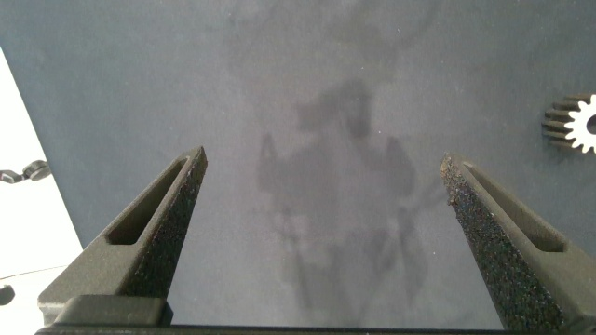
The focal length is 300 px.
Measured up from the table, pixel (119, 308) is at 213 millimetres.
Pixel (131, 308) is 213 millimetres above the table.
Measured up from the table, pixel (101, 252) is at 200 millimetres.
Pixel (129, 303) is 212 millimetres above the table.
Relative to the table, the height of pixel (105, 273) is 205 millimetres.
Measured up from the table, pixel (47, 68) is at 0 millimetres.
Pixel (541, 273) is 192 millimetres above the table.
